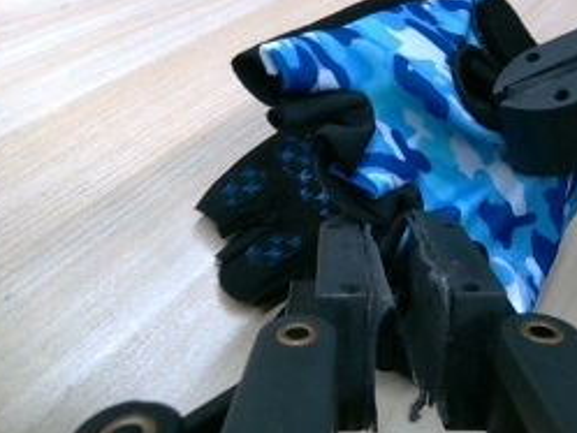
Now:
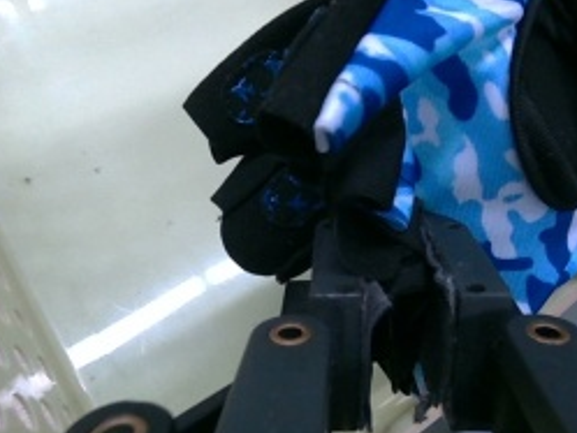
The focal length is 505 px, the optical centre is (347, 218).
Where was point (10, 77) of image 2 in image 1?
out of view
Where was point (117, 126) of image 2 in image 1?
out of view
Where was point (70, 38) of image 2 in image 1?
out of view
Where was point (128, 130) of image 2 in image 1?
out of view
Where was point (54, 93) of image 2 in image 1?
out of view
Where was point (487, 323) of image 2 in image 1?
on the gripper
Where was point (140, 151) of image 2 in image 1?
out of view
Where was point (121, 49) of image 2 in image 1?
out of view
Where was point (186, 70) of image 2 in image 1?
out of view
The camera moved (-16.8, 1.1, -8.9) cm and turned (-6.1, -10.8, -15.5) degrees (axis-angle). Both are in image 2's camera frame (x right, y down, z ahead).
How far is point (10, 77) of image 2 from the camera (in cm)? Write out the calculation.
In image 1: out of view, so can't triangulate
Depth by eye ≈ 19.0 cm
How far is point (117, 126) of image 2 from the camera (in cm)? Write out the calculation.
In image 1: out of view, so can't triangulate
Depth by eye ≈ 19.2 cm
